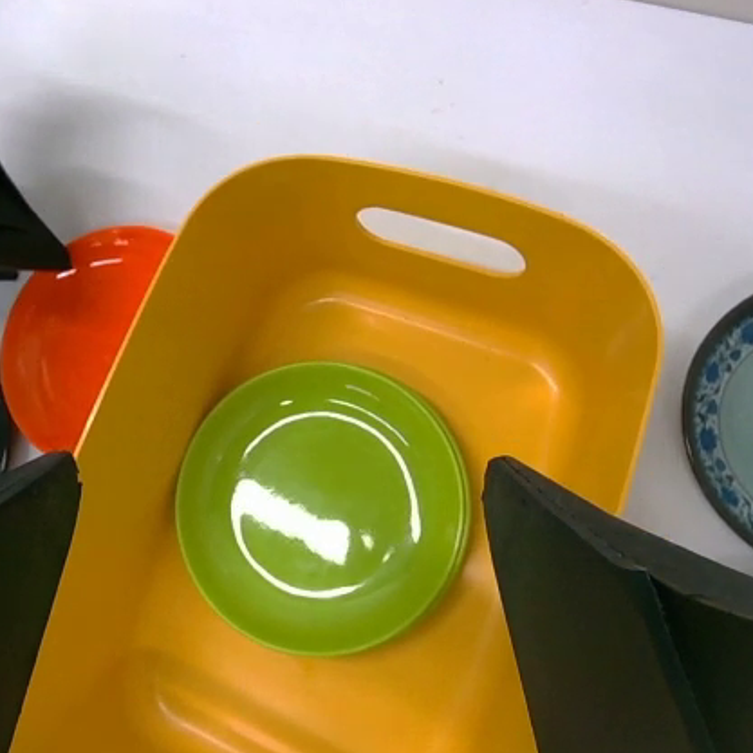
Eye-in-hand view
[request] If I flick the yellow bin @ column 158, row 714 sideways toward whichever left-or-right border of the image is farthest, does it go right or left?
[reply] right
[request] Dragging the orange plate @ column 69, row 320 to the left in the image: away from the centre or toward the centre?
[reply] away from the centre
